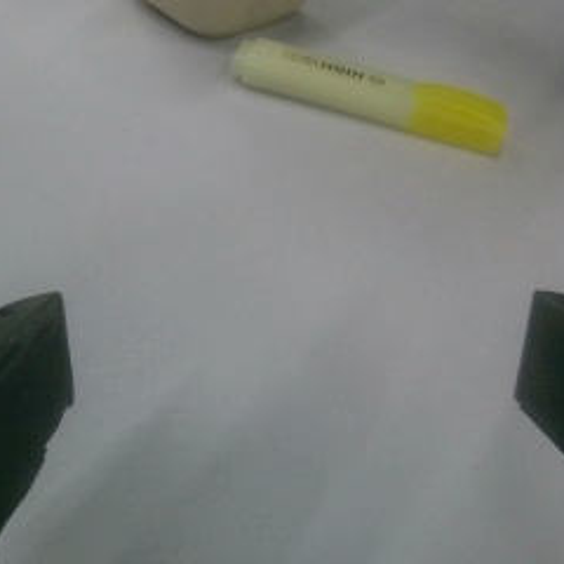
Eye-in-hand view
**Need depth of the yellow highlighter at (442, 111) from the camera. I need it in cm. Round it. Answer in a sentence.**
The distance between the lens and the yellow highlighter at (442, 111) is 21 cm.

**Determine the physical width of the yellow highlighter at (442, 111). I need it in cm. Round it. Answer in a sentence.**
The width across the yellow highlighter at (442, 111) works out to 2 cm.

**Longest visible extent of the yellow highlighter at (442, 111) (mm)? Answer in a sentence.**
From one end to the other, the yellow highlighter at (442, 111) is roughly 119 mm.

